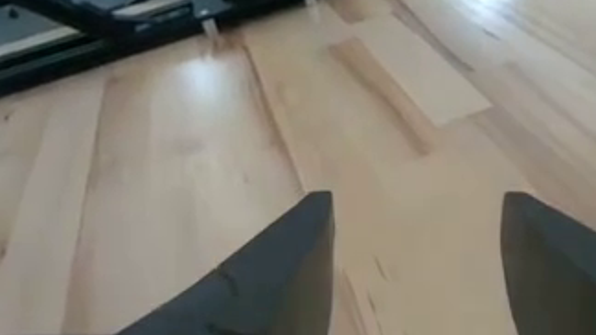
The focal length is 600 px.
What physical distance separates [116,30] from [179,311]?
0.59 metres

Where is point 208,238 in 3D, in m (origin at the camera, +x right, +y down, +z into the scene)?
(-0.049, 0.039, 0.350)

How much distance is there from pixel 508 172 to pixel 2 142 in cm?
41.8

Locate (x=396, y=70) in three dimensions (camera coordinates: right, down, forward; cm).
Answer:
(7.6, -7.4, 45.0)

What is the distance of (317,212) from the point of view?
94mm

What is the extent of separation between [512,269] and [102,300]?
10.89 inches

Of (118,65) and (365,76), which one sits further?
(118,65)

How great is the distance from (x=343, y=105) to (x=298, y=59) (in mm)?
99

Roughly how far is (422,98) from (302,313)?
1.146 ft

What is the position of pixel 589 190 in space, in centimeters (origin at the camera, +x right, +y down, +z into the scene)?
(15.0, 1.2, 29.4)

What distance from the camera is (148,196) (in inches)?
15.85

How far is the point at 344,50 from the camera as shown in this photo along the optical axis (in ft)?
1.64

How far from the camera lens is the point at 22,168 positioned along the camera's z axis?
482 millimetres

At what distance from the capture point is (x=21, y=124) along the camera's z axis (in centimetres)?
55.3

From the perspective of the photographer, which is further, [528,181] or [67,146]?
[67,146]

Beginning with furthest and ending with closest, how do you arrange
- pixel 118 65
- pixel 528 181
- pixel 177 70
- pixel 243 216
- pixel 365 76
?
pixel 118 65, pixel 177 70, pixel 365 76, pixel 243 216, pixel 528 181

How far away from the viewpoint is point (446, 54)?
45.2 cm

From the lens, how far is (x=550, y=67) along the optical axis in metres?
0.40

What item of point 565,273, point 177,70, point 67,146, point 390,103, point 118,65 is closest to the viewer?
point 565,273

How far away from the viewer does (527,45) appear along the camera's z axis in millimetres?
429

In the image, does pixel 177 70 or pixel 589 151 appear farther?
pixel 177 70

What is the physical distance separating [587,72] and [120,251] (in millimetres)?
316

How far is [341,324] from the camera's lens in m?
0.27
